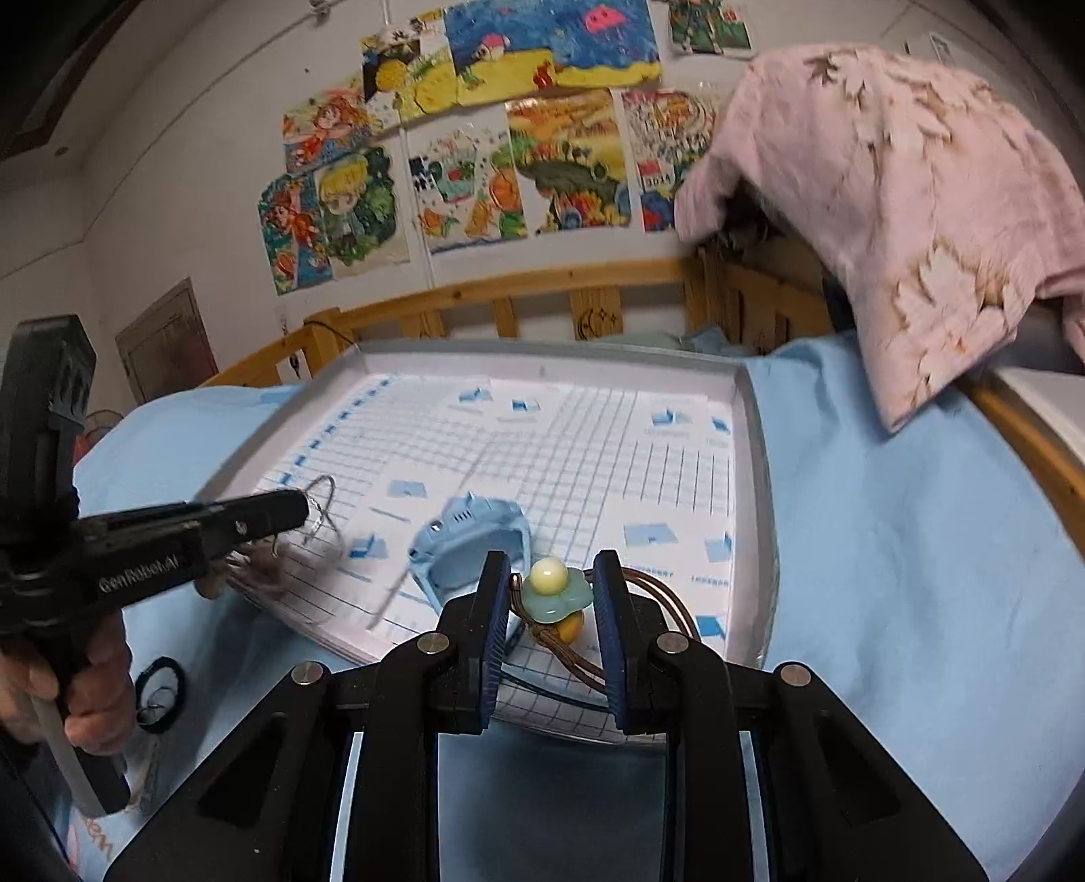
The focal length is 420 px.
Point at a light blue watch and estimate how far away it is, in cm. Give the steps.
Position in the image: (475, 542)
Endpoints: (409, 571), (526, 519)
Apparent size = √((526 - 409)² + (571 - 519)²) = 128 px
Physical size ≈ 5.7 cm
Depth = focal length · physical size / apparent size = 420 · 5.7 / 128 = 18.7 cm
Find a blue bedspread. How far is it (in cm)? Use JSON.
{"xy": [880, 542], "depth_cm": 14.3}
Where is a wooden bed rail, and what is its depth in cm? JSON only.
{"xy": [542, 279], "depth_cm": 93.0}
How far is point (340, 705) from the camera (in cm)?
6.2
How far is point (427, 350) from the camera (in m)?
0.355
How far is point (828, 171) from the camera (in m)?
0.219
